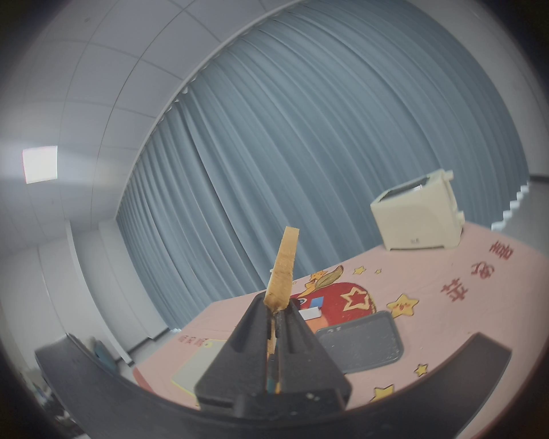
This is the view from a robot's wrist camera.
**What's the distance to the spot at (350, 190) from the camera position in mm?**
about 882 mm

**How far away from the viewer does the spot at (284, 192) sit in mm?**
about 1026 mm

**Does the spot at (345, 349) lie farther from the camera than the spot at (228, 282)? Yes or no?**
no

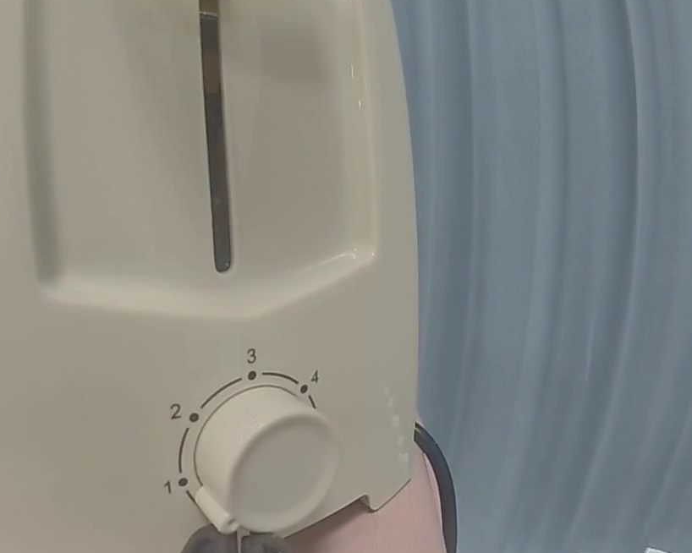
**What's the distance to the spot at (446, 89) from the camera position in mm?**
about 719 mm

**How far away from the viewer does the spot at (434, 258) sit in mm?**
about 761 mm

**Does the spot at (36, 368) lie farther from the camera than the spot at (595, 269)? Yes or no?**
no

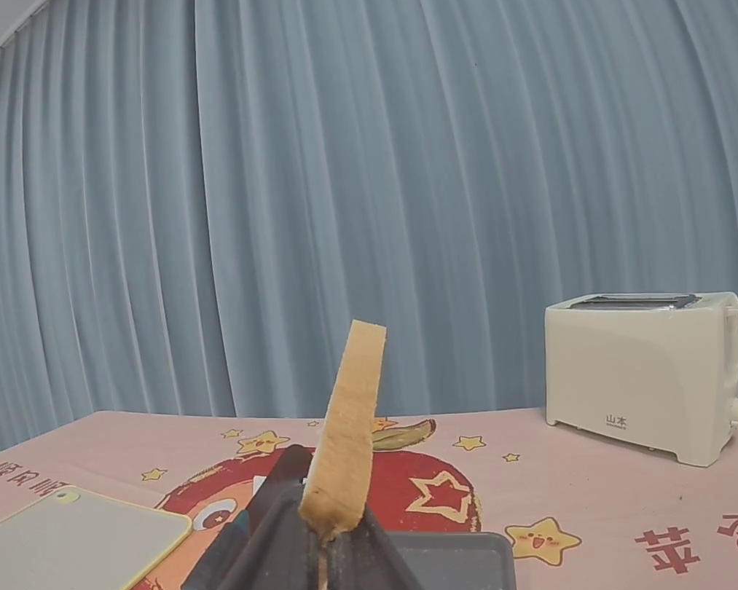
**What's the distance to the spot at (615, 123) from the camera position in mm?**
about 892 mm

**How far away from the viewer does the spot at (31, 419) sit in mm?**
about 1597 mm

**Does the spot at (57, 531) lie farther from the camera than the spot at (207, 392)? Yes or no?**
no

